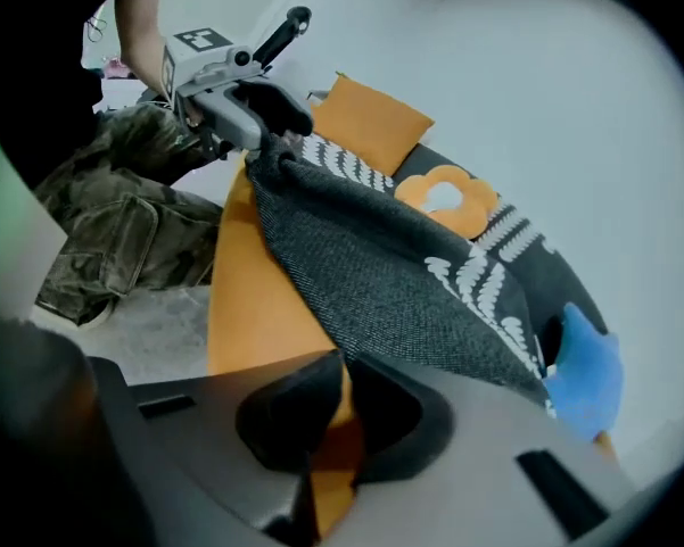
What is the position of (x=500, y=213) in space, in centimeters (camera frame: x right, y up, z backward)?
(48.7, 18.7, -39.7)

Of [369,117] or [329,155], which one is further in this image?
[369,117]

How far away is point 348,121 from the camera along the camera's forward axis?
0.62 m

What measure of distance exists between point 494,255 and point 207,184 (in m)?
1.27

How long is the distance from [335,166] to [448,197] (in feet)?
1.16

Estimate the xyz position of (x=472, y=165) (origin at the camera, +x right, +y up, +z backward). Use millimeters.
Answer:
(488, 408, -483)

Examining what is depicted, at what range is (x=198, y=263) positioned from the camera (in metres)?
0.25

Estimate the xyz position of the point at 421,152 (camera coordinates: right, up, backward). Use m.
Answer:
(0.336, 0.518, -0.603)

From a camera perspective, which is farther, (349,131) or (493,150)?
(349,131)

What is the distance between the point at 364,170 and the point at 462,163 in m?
0.40

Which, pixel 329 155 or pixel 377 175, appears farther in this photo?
pixel 377 175

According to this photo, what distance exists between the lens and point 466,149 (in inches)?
19.59

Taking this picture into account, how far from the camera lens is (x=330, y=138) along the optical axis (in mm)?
663

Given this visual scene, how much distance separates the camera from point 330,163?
0.41 m

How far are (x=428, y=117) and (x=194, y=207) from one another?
2.991 ft

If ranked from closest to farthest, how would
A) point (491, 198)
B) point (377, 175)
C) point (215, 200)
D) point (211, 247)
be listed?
point (211, 247), point (491, 198), point (377, 175), point (215, 200)

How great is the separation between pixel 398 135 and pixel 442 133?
0.671 feet

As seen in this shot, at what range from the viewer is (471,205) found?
0.40 metres

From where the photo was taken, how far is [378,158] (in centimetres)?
65.9

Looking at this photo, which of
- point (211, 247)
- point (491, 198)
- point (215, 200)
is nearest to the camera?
point (211, 247)

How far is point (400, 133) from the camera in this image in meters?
0.60

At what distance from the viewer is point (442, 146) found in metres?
0.57

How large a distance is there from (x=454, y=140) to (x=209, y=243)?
90.5 cm
